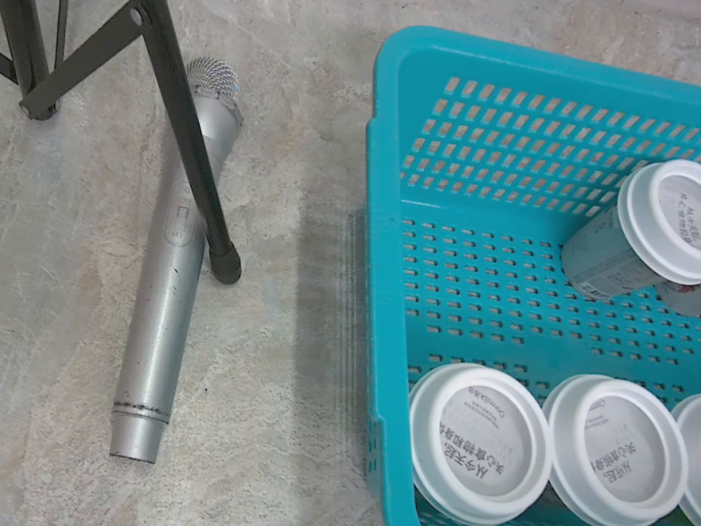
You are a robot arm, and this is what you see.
The depth of the grey microphone at x=170, y=270 is 28.3 cm.
Of the spot at pixel x=473, y=343 and the spot at pixel x=134, y=423, the camera is farther from the spot at pixel x=473, y=343.
From the lens, the spot at pixel x=199, y=356 is about 30.0 cm away.
